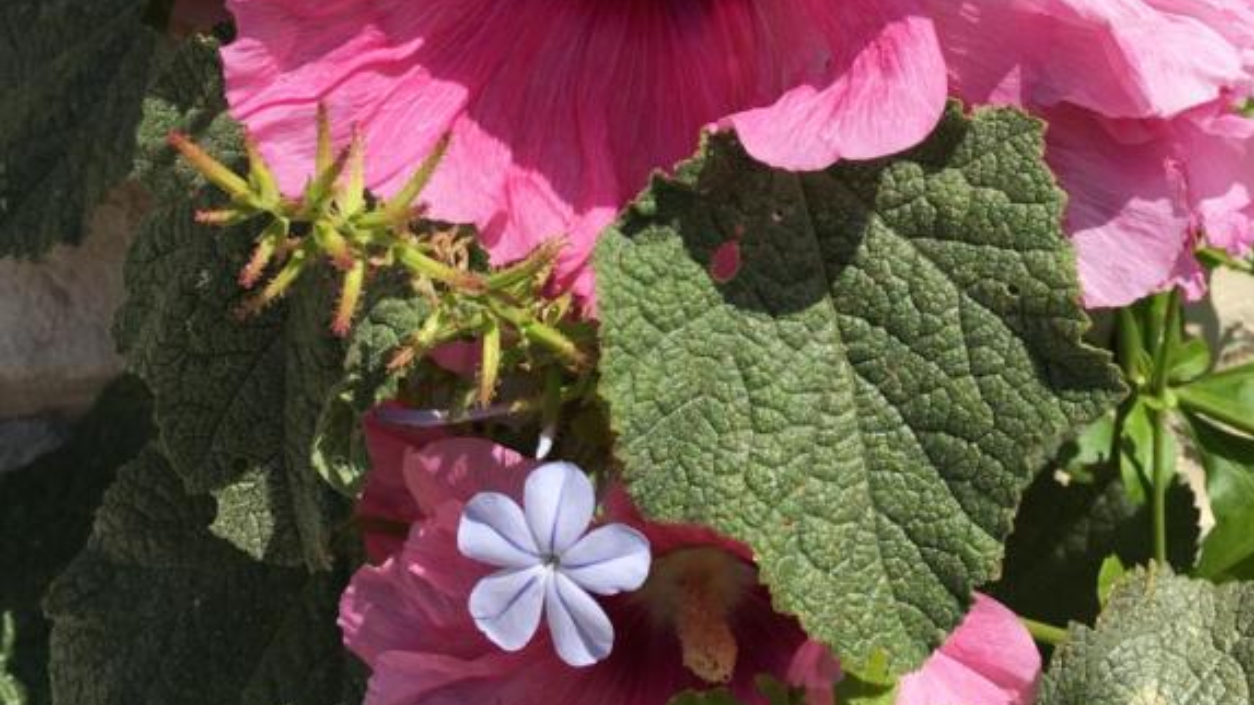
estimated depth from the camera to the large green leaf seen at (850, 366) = 34.7 cm
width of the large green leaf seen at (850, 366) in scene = 6.3 cm
